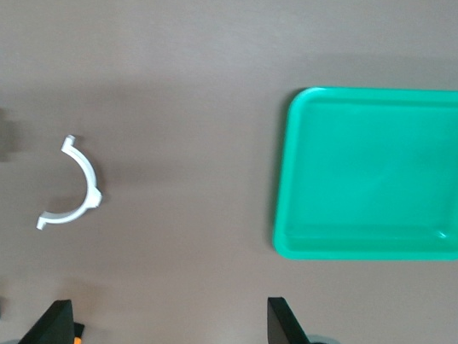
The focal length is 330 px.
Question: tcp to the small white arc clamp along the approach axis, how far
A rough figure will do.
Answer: 325 mm.

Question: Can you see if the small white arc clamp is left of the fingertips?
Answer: Yep.

